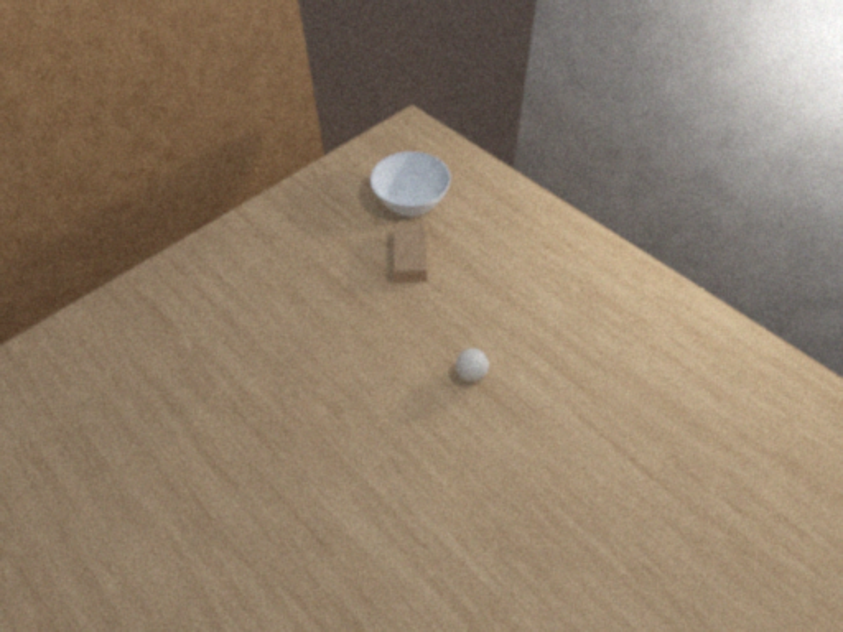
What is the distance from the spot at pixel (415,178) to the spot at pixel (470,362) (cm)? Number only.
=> 36.5
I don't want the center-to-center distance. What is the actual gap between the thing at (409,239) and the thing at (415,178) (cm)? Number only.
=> 2.2
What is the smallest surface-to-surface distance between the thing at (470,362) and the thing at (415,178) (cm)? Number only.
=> 24.2
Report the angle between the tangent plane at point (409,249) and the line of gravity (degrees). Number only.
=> 90
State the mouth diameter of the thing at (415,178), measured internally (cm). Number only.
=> 11.5
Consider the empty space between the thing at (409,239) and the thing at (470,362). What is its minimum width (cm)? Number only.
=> 13.7
